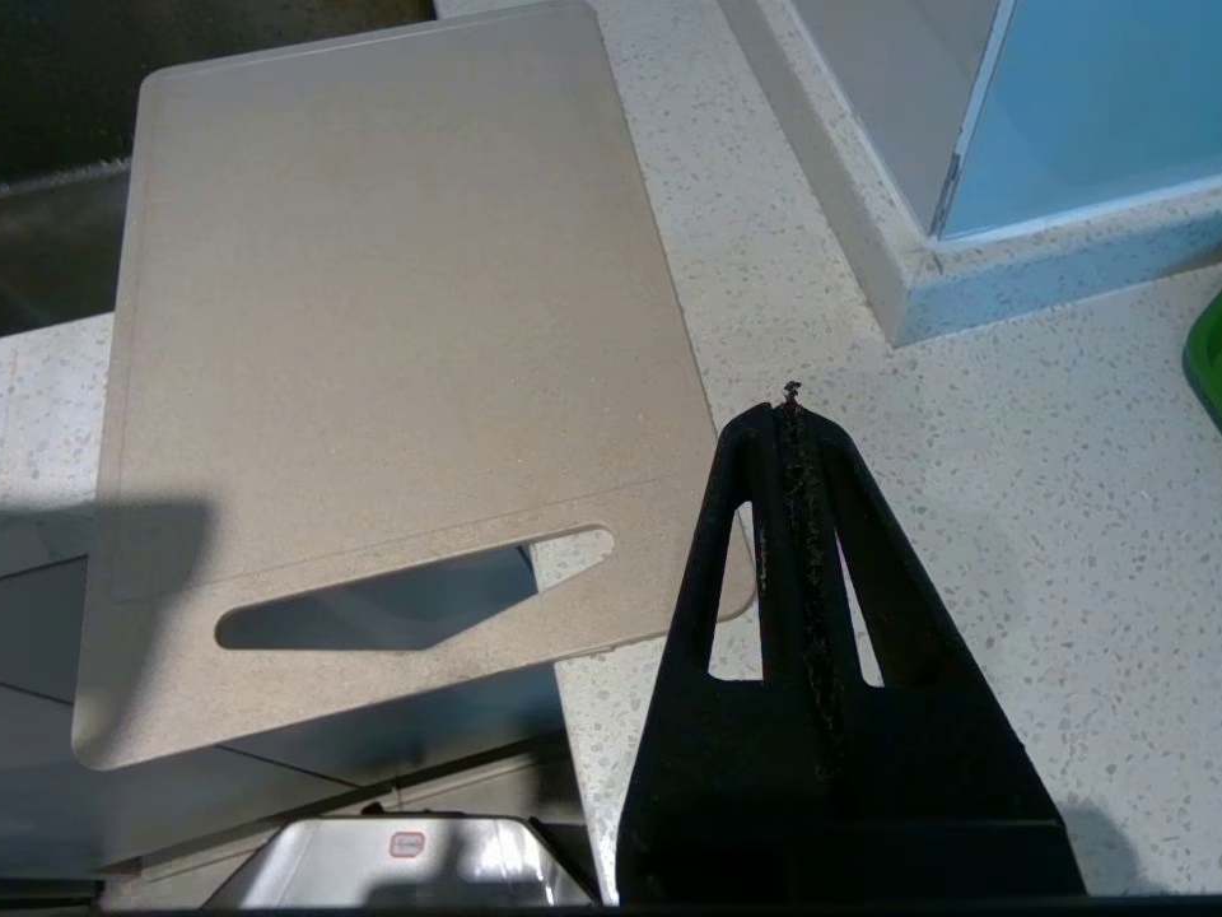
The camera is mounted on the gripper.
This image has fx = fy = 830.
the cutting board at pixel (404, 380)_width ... 0.261 metres
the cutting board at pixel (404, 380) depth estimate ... 0.367 metres
